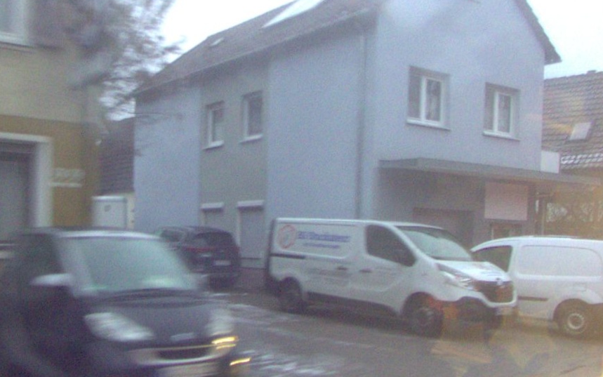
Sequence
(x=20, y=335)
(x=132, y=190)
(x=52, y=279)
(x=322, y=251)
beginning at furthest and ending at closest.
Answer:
1. (x=132, y=190)
2. (x=322, y=251)
3. (x=20, y=335)
4. (x=52, y=279)

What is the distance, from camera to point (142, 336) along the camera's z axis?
5376 mm

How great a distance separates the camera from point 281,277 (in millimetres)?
14680

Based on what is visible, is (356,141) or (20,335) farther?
(356,141)

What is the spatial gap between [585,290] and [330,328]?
4657 mm

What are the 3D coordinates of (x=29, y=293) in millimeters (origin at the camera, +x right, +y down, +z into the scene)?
(-2436, 892, 5915)

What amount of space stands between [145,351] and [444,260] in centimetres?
795

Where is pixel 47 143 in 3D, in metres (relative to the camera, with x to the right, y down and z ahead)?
(-3.41, -0.61, 9.07)

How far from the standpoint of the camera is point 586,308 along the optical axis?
13656 millimetres

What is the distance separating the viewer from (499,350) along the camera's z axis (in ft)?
36.0

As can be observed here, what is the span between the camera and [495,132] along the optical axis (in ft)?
63.4

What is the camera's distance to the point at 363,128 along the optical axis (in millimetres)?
16507

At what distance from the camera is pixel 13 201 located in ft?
30.2

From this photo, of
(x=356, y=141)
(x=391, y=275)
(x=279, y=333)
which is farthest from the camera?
(x=356, y=141)

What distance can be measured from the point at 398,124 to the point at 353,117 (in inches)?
39.7

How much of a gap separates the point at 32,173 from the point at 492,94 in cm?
1350

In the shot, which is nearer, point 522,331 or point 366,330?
point 366,330

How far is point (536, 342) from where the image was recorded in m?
12.1

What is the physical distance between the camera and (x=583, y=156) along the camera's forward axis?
29315mm

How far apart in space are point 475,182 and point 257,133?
5.72 metres

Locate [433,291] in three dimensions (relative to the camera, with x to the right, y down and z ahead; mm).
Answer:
(2189, 1719, 12524)

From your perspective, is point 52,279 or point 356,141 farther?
point 356,141

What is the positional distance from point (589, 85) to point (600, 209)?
6227mm
